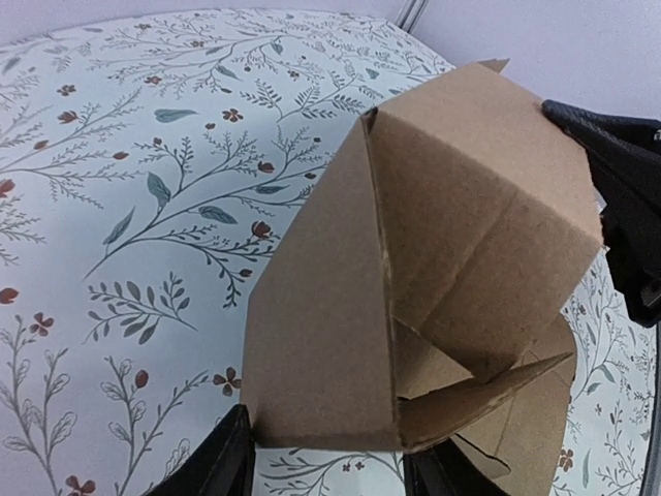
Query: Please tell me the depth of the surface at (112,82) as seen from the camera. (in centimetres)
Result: Somewhere near 23.0 centimetres.
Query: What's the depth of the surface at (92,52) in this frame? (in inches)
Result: Around 9.7 inches.
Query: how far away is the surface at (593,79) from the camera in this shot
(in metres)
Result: Roughly 0.442 metres.
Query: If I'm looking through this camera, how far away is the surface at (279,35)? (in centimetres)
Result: I'd say 37.7 centimetres.
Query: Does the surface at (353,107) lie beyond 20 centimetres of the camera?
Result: yep
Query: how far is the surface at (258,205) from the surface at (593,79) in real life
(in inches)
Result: Roughly 24.0 inches in a straight line.
